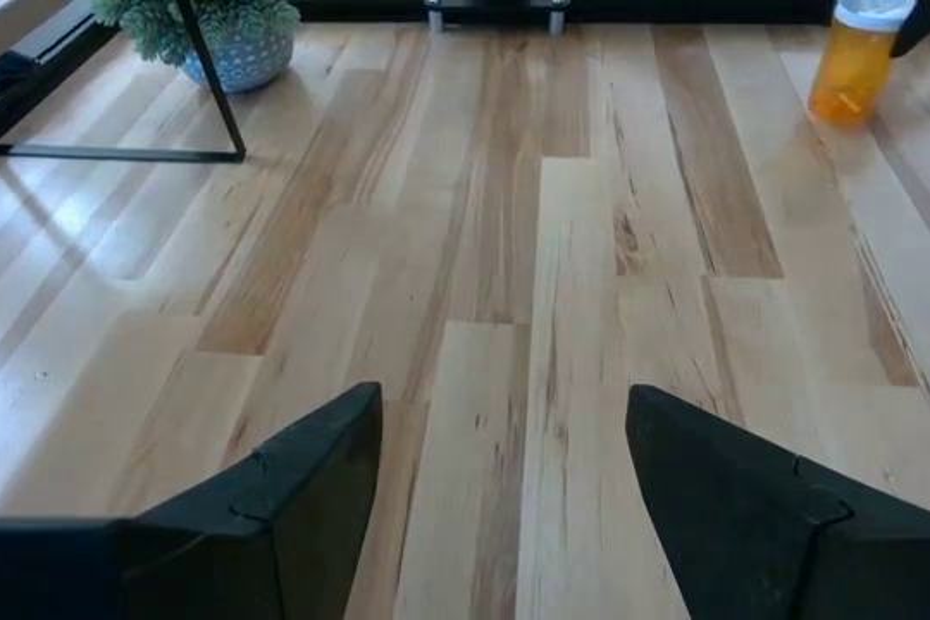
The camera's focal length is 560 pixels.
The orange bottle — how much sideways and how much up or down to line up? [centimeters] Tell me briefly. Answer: Jog 24.7 cm right and 8.3 cm up.
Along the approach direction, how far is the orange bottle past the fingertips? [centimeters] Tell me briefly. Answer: Approx. 30.4 cm.
